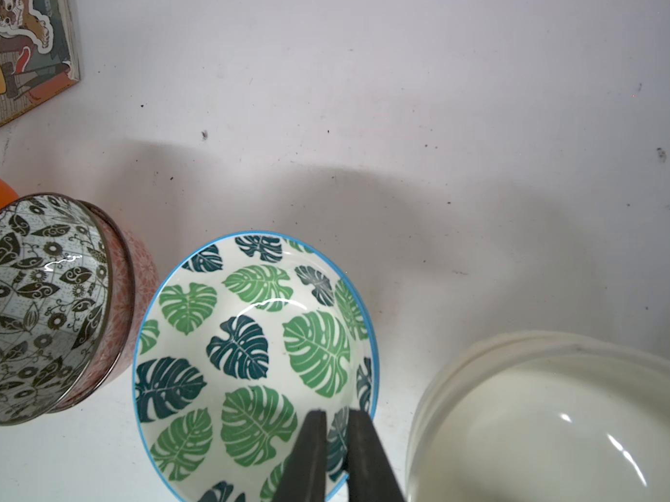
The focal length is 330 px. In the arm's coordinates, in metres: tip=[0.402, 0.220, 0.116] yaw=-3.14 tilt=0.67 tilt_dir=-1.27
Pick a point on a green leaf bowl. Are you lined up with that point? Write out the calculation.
Green leaf bowl: at (257, 342)
Where the gripper would land, going straight down: (357, 387)
Gap right in the image ≈ -0.067 m
Gap up in the image ≈ 0.012 m
Image right, in the arm's axes = (cos(yaw), sin(yaw)) = (cos(-3.14), sin(-3.14)) = (-1.000, -0.002)
Image up, in the arm's axes = (-sin(yaw), cos(yaw)) = (0.002, -1.000)
Move = gap right · image right + gap up · image up = -0.067 · (-1.000, -0.002) + 0.012 · (0.002, -1.000) = (0.067, -0.012) m
Target = tip + move = (0.402, 0.220) + (0.067, -0.012) = (0.469, 0.208) m
Distance to move = √(0.067² + (-0.012)²) = 0.068 m
Lined up (within 0.02 m)? 0.068 ≥ 0.02, so no
